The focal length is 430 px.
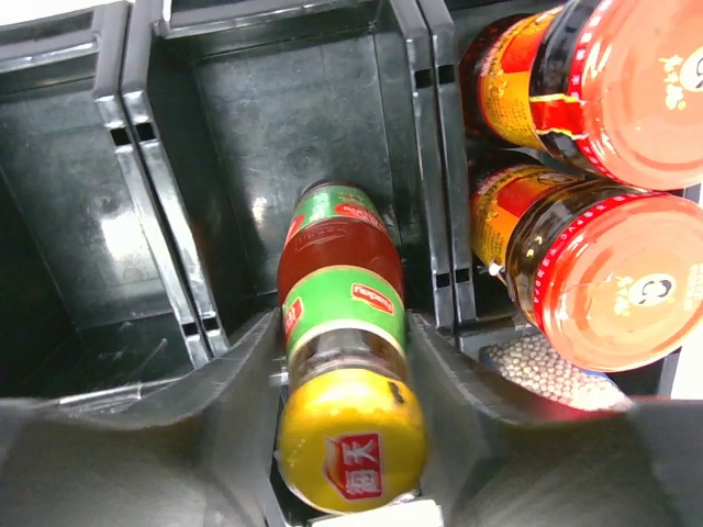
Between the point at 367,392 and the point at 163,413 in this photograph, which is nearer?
the point at 163,413

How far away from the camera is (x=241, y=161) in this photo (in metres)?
0.25

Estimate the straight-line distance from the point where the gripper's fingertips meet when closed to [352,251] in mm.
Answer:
25

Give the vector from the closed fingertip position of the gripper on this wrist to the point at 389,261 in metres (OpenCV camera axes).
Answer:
(0.016, -0.022, 0.009)

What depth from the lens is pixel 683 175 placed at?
13.0 cm

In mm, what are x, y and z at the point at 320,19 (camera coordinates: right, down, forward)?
(-14, -117, 203)

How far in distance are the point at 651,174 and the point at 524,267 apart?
5.0cm

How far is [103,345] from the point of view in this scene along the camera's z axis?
0.26 m

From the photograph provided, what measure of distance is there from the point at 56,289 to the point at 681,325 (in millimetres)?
325

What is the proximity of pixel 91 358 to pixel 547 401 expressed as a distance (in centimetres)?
25.1

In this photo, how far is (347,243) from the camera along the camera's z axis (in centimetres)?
15.7

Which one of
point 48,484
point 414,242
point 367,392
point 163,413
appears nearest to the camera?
point 48,484

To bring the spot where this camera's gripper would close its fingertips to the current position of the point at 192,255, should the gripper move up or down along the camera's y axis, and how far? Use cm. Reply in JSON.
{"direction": "up", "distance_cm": 2.5}

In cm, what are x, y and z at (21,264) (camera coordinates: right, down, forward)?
(-18.9, 0.0, 24.5)

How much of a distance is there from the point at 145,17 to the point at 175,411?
18.2 centimetres

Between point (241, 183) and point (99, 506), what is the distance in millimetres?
218

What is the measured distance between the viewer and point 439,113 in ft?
0.57

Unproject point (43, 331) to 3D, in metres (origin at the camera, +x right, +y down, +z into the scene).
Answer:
(-0.181, 0.039, 0.252)

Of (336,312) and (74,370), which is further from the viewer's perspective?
(74,370)

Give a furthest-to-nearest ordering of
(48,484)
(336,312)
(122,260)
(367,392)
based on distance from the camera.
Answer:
(122,260), (336,312), (367,392), (48,484)

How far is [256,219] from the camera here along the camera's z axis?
264 mm

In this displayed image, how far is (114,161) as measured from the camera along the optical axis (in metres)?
0.24

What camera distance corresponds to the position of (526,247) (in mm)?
161

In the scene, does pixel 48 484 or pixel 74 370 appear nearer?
pixel 48 484

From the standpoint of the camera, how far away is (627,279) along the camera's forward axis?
14.1 centimetres

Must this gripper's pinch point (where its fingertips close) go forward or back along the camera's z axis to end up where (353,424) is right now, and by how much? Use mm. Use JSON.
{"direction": "back", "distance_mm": 57}

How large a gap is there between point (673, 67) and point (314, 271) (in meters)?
0.12
